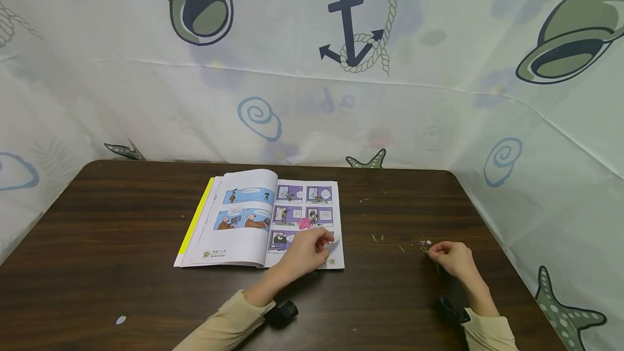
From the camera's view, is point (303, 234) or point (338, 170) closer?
point (303, 234)

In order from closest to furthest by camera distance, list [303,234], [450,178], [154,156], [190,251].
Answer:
1. [303,234]
2. [190,251]
3. [154,156]
4. [450,178]

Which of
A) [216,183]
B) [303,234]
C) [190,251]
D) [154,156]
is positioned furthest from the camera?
[154,156]

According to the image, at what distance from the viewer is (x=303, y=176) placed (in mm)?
661

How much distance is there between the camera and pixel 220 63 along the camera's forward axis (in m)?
0.465

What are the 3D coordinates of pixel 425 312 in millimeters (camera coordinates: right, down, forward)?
(200, 284, 440)

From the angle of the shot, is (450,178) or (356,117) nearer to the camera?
(356,117)

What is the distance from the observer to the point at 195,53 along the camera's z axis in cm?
44.8

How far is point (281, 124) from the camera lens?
580 mm

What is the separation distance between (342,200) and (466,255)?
28.9 cm

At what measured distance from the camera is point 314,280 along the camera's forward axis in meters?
0.459

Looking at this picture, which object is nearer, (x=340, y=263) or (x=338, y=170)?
(x=340, y=263)

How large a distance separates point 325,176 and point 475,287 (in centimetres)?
42.2

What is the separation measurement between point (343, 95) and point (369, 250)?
0.387 metres

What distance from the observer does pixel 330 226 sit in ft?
1.720

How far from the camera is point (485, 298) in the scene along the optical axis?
393 mm

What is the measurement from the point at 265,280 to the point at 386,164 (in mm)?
508

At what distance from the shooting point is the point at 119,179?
1.945 ft

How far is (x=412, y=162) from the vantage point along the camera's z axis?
2.353ft

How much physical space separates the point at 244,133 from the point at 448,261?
0.555 metres

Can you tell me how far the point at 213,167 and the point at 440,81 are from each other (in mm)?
607

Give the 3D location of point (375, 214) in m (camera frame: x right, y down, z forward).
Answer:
(0.142, 0.106, 0.589)

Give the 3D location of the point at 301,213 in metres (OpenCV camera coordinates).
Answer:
(-0.041, 0.097, 0.541)
